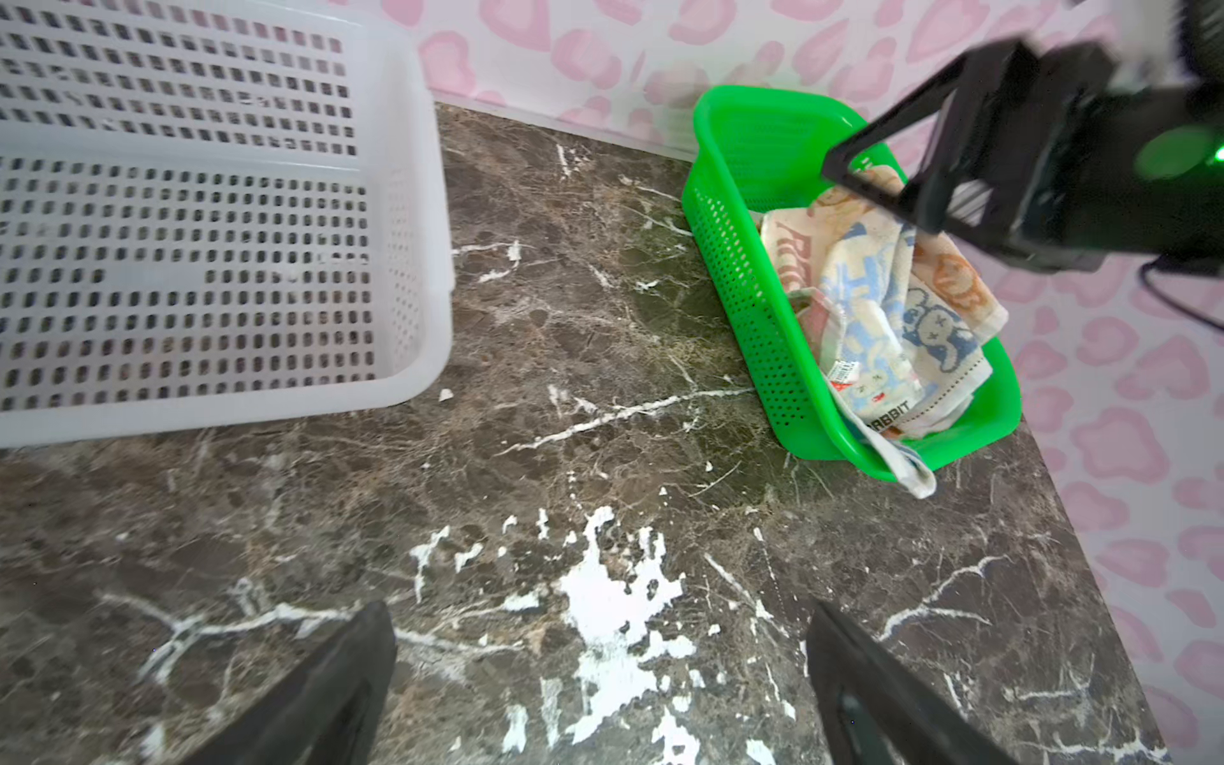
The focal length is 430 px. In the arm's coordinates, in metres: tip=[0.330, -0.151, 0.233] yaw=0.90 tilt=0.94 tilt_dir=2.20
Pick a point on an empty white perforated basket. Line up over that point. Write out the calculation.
Empty white perforated basket: pixel (199, 266)
Going straight down, the gripper lands at: (476, 604)
Error right in the picture ≈ -0.206 m
Error up in the picture ≈ 0.198 m
Picture right, in the arm's axes = (cos(yaw), sin(yaw)) = (cos(0.90), sin(0.90)) = (0.622, 0.783)
Picture up, in the arm's axes = (-sin(yaw), cos(yaw)) = (-0.783, 0.622)
Move = error right × picture right + error up × picture up = -0.206 × (0.622, 0.783) + 0.198 × (-0.783, 0.622) = (-0.283, -0.038) m
Target = tip + move = (0.330, -0.151) + (-0.283, -0.038) = (0.047, -0.189) m
Length of the move = √((-0.283)² + (-0.038)²) = 0.286 m
Lined up already (within 0.02 m)? 0.286 ≥ 0.02, so no
